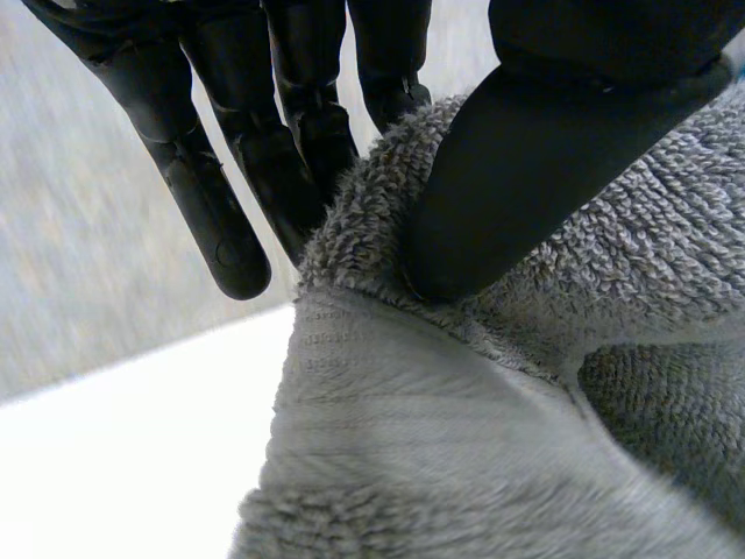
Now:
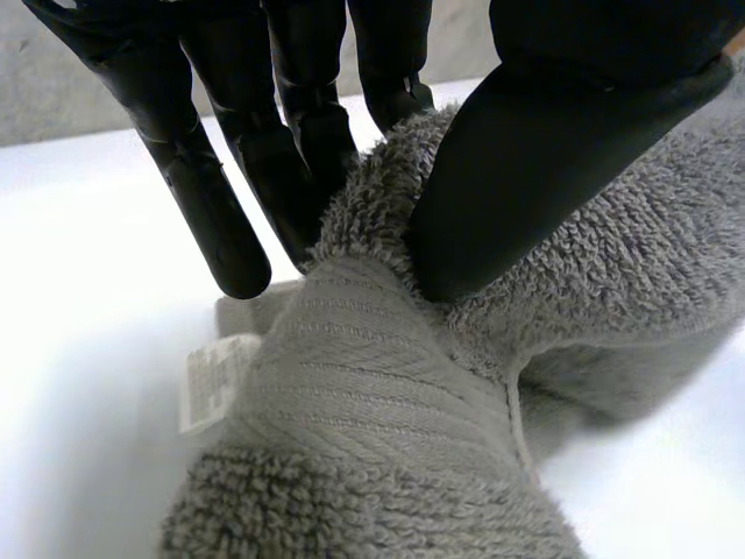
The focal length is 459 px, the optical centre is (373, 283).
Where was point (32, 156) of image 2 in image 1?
[139, 375]
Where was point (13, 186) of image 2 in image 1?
[126, 413]
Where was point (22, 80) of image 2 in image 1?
[134, 312]
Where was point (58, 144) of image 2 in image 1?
[159, 358]
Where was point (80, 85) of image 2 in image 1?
[177, 306]
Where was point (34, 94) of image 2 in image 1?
[142, 321]
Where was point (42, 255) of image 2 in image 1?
[150, 497]
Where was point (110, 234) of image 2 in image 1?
[203, 468]
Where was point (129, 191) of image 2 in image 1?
[217, 412]
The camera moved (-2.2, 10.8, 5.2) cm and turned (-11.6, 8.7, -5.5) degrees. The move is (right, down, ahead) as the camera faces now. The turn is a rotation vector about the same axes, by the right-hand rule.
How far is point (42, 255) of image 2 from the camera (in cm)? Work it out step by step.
In image 1: (150, 497)
Lens distortion: small
With the camera's turn undone = (150, 497) rotated by (11.6, -8.7, 5.5) degrees = (59, 381)
Parallax in y = 381 - 255 = 126 px
Pixels from centre = 381 - 283 = 98 px
Depth = (focal length * move down - pixels from centre * move ahead) / parallax = (459 * 10.8 - 98 * 5.2) / 126 = (4957.2 - 509.6) / 126 = 4447.6 / 126 = 35.3 cm
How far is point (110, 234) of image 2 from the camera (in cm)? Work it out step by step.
In image 1: (203, 468)
Lens distortion: small
With the camera's turn undone = (203, 468) rotated by (11.6, -8.7, 5.5) degrees = (118, 356)
Parallax in y = 356 - 234 = 122 px
Pixels from centre = 356 - 283 = 73 px
Depth = (focal length * move down - pixels from centre * move ahead) / parallax = (459 * 10.8 - 73 * 5.2) / 122 = (4957.2 - 379.6) / 122 = 4577.6 / 122 = 37.5 cm
